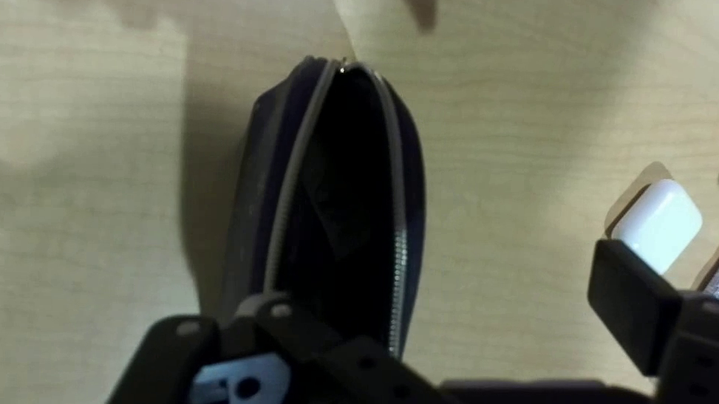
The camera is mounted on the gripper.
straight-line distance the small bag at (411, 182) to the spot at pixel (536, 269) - 16 centimeters
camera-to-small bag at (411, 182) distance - 18 centimeters
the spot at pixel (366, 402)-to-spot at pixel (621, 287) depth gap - 6 centimeters
